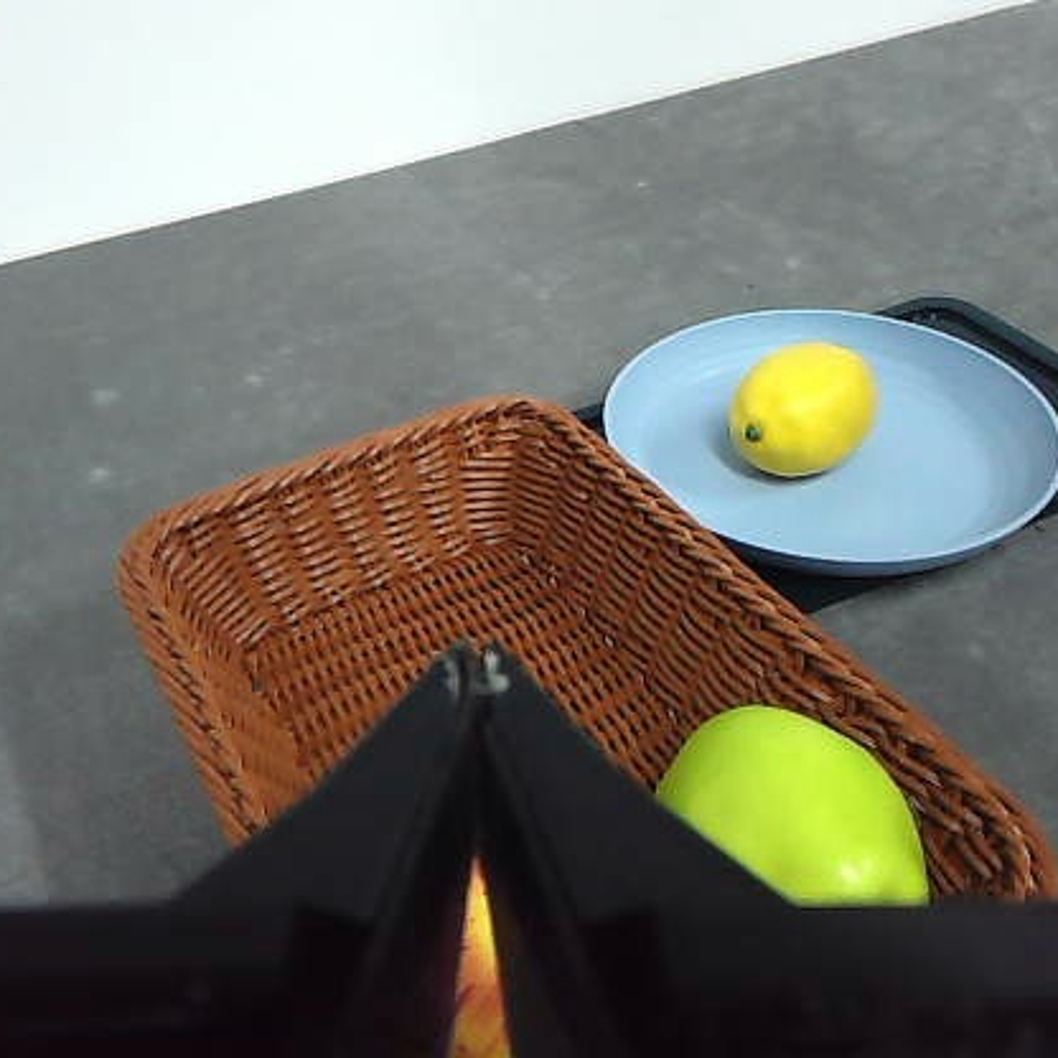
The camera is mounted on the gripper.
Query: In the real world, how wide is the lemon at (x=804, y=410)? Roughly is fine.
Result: 63 millimeters
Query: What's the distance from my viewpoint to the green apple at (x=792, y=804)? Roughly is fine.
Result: 304 millimeters
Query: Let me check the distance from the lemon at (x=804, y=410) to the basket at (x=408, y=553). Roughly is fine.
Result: 182 millimeters
